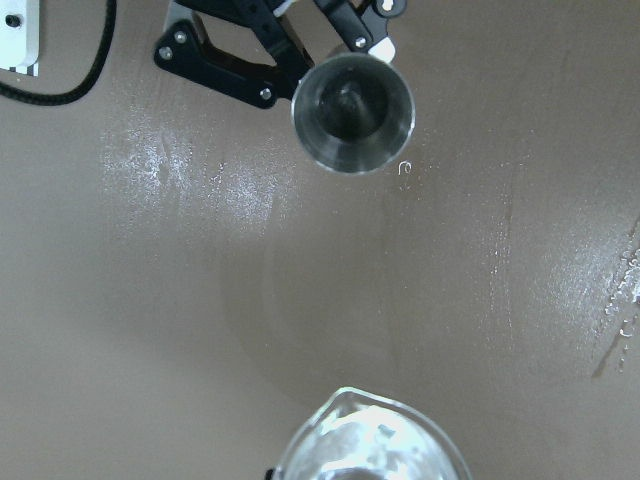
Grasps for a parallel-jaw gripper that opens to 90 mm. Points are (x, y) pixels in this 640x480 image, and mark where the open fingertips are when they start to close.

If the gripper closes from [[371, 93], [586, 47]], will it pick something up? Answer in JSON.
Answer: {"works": false, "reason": "finger_hits_object"}

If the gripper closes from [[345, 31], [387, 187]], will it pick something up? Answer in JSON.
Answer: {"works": true}

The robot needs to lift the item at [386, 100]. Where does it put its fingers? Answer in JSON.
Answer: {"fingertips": [[340, 33], [380, 189]]}

